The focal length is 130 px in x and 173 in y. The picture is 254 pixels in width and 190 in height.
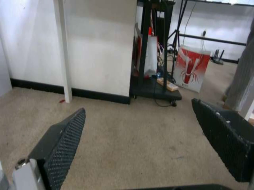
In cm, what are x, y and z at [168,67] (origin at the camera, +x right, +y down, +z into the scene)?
(51.1, -28.3, 163.3)

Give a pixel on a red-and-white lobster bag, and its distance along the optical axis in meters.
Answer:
(192, 68), 1.242 meters

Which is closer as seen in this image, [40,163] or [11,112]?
[40,163]

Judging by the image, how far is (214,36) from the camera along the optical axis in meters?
2.647

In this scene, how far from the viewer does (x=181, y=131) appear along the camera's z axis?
79.3cm

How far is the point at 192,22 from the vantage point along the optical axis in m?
2.578

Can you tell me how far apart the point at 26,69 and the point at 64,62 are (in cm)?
36.5

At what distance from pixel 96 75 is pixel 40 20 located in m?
0.424

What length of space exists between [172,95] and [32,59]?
1031mm

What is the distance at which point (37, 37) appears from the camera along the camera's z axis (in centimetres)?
83.3

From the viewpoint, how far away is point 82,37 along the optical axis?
0.817 meters

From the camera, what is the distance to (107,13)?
76.6 centimetres

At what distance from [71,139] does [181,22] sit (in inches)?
118.12

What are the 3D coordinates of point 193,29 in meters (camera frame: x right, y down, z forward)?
(1.352, -1.050, 2.623)

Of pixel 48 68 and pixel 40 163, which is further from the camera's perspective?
pixel 48 68

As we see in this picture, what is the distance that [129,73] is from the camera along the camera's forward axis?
0.881 m

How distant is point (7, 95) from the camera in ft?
2.838

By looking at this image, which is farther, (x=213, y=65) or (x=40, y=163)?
(x=213, y=65)
